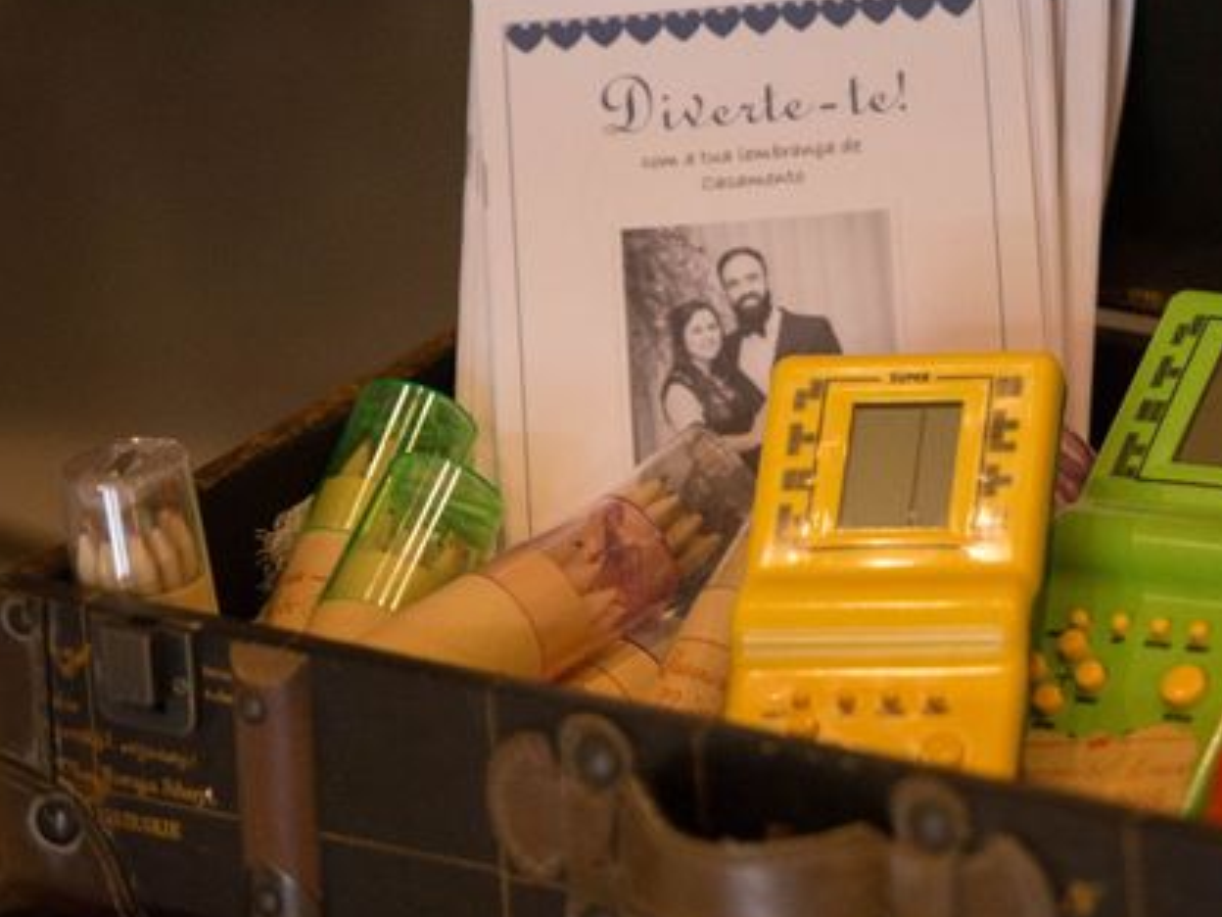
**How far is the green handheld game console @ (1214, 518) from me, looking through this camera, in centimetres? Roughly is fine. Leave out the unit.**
107

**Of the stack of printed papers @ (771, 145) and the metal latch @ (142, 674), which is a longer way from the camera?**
stack of printed papers

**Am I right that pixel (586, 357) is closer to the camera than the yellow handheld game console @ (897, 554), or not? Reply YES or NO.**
NO.

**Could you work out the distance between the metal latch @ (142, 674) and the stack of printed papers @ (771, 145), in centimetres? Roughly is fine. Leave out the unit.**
26

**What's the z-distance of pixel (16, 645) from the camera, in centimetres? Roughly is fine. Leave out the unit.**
107

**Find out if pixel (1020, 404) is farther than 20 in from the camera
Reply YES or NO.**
YES.

